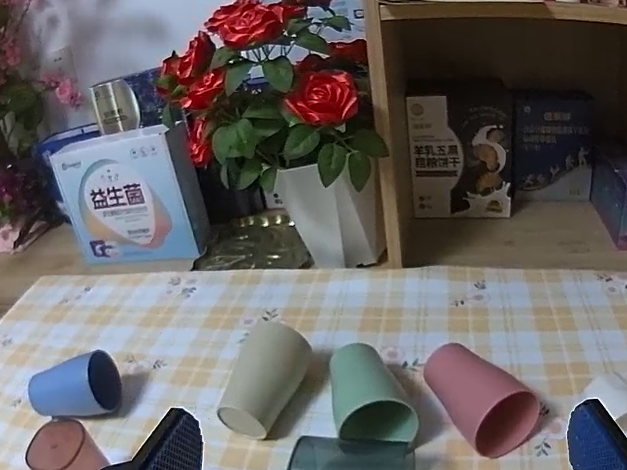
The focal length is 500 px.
[request] If things can only be pushed leftward in the camera's view, which of the white vase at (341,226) or the pink cup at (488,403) should be pushed to widen the gap between them?
[reply] the white vase
[request] In a frame centered on the white vase with image x pointing right, is the x coordinate of the pink cup negative or positive?
[reply] positive
[request] Which fits the blank to make this true, farther from or closer to: 'the pink cup is ___ the camera than the white vase'?
[reply] closer to
